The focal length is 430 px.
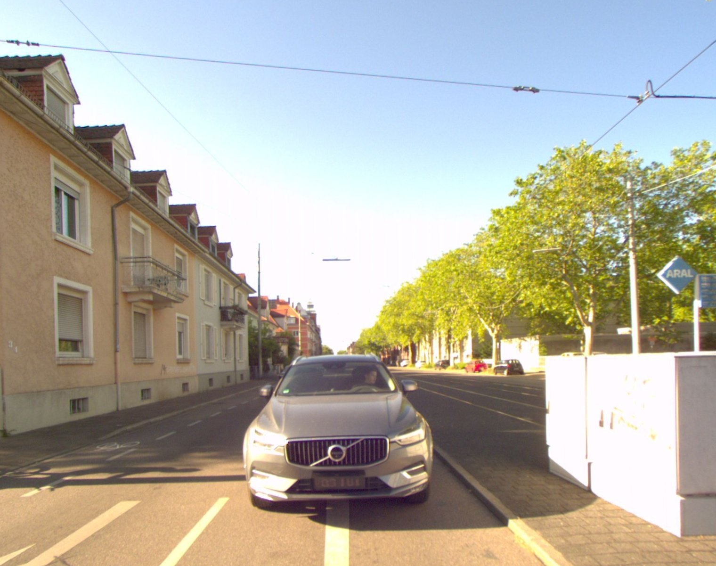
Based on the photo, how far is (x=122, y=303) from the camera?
14244 millimetres

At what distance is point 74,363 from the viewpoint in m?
11.0

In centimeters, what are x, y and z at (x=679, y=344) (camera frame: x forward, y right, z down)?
(4501, 3231, 648)

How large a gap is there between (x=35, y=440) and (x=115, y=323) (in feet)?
17.0

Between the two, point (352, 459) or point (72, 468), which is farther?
point (72, 468)

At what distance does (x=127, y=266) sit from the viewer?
1483cm

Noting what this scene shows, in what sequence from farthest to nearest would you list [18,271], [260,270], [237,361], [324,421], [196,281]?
[260,270] → [237,361] → [196,281] → [18,271] → [324,421]

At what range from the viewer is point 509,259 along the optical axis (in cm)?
3443

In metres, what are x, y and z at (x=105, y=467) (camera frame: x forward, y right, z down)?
(6.74, -4.41, 3.15)

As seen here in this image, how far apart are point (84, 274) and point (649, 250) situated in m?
30.7

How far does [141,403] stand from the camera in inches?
579

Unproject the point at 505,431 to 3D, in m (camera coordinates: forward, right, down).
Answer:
(8.63, 3.03, 3.08)

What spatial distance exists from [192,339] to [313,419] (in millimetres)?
18106

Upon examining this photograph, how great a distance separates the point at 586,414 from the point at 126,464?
23.4ft

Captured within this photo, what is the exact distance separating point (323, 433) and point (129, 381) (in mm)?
12903

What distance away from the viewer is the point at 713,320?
49700 millimetres

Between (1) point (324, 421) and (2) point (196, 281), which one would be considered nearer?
(1) point (324, 421)

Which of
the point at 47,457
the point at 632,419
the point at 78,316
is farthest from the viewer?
the point at 78,316

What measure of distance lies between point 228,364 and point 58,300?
658 inches

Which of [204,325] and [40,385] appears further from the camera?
[204,325]

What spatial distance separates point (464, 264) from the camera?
1932 inches

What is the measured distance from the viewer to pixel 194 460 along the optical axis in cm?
699

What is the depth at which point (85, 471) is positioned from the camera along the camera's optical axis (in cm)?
647
